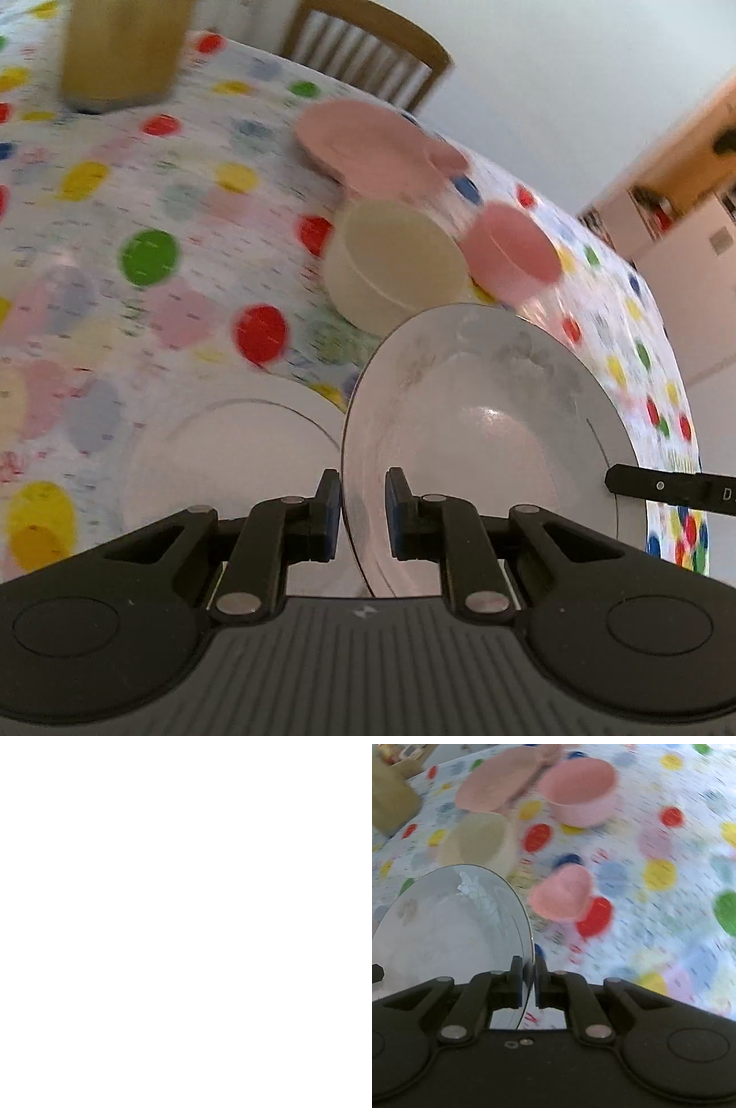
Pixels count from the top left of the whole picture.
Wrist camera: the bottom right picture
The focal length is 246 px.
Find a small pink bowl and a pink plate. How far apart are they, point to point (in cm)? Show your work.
Small pink bowl: pixel (562, 894), depth ≈ 29.7 cm
Pink plate: pixel (496, 778), depth ≈ 46.4 cm
Difference across the image ≈ 27.1 cm
Depth difference = 46.4 − 29.7 = 16.7 cm
Straight-line distance = √(difference across the image² + depth difference²) = √(27.1² + 16.7²) = 31.8 cm
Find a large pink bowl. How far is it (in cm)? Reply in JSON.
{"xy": [582, 792], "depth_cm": 34.1}
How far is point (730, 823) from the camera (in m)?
0.247
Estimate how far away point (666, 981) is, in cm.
21.6
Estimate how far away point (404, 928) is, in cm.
20.1
